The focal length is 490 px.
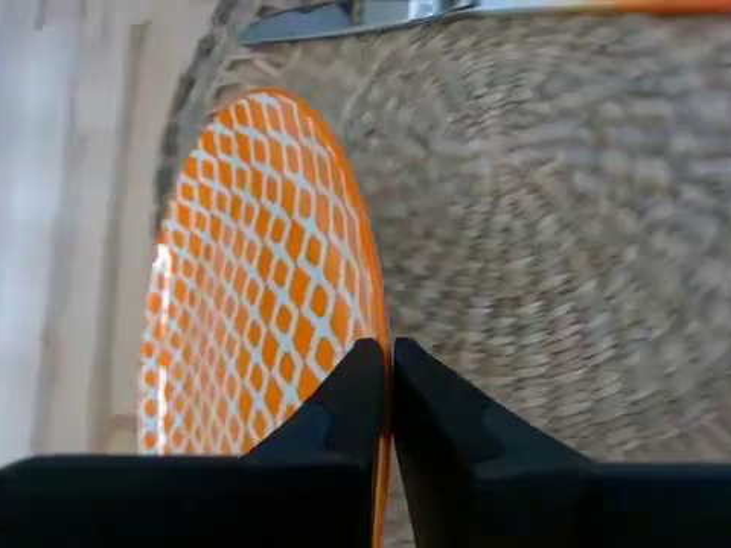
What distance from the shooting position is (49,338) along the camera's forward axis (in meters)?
0.259

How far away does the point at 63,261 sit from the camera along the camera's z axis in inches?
10.41

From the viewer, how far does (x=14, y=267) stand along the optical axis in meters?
0.276

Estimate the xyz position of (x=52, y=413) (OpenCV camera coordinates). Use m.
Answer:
(-0.168, 0.075, 0.253)

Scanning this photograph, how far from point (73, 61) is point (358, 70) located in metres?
0.187

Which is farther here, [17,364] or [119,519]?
[17,364]

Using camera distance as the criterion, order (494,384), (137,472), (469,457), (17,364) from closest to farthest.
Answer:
(137,472), (469,457), (494,384), (17,364)

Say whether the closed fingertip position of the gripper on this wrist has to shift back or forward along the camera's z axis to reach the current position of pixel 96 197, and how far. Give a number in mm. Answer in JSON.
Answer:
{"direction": "forward", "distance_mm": 159}

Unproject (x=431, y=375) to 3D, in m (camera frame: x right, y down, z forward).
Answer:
(0.011, 0.017, 0.085)

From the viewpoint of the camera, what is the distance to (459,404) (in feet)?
0.240

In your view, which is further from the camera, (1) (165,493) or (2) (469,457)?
(2) (469,457)

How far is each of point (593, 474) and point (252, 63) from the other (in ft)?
0.861

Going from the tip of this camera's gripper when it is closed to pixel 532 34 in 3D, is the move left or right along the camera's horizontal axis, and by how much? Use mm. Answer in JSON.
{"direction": "right", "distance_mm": 65}

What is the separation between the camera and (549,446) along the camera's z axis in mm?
62

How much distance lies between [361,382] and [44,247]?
265 millimetres

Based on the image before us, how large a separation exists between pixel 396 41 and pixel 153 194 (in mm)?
148

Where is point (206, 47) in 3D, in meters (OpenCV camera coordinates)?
(-0.087, -0.123, 0.264)

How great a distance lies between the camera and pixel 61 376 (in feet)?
0.833

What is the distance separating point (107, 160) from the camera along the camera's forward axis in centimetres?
27.2

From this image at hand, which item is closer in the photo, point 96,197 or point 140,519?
point 140,519

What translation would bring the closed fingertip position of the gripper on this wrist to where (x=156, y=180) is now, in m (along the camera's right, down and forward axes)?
(-0.118, -0.071, 0.152)

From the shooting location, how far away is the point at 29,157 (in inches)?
11.28

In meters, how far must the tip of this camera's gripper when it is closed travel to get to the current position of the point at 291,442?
0.051

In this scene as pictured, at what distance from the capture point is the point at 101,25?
289 mm

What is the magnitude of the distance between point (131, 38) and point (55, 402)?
0.695 feet

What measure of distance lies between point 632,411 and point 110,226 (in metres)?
0.260

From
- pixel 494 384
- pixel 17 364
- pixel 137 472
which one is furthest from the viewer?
pixel 17 364
